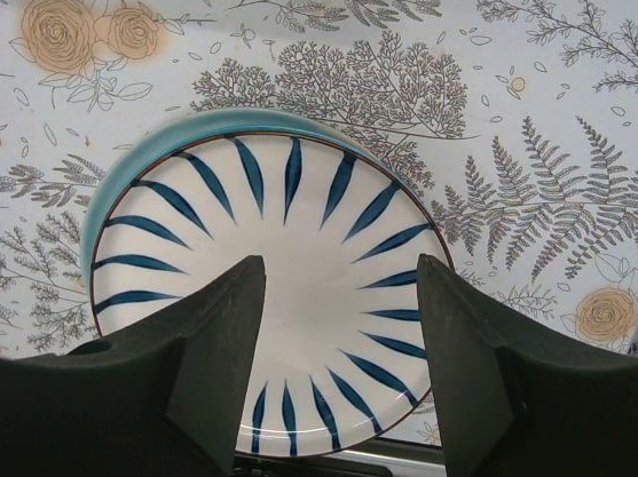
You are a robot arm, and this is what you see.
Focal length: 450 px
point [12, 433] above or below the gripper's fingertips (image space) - below
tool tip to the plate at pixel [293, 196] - 9.5 centimetres
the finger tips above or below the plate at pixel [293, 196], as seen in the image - below
